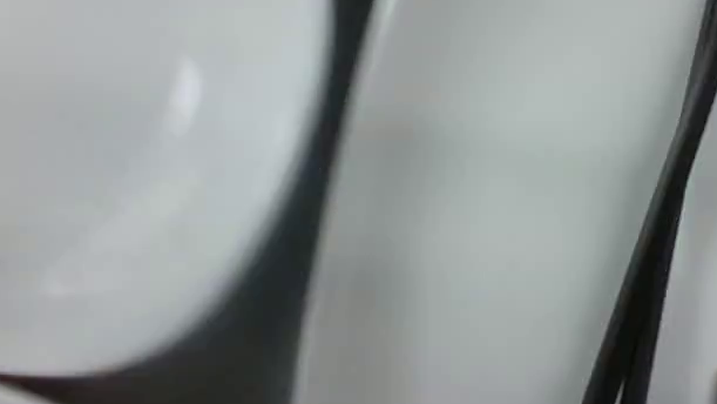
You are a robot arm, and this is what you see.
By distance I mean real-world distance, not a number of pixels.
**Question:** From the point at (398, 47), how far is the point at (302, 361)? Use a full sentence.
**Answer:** The point at (398, 47) and the point at (302, 361) sit about 7.8 cm from each other.

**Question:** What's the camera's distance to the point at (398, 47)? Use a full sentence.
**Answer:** In camera coordinates, the point at (398, 47) has a depth of 24.7 cm.

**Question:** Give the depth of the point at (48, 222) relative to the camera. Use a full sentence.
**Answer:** The point at (48, 222) sits 25.0 cm from the camera.

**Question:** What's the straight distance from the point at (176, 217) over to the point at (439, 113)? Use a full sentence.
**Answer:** The 3D distance between the point at (176, 217) and the point at (439, 113) comes to 6.5 cm.

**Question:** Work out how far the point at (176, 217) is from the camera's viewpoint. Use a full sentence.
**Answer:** The range from the camera to the point at (176, 217) is 25.1 cm.

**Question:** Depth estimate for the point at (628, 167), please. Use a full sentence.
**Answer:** The point at (628, 167) sits 25.6 cm from the camera.

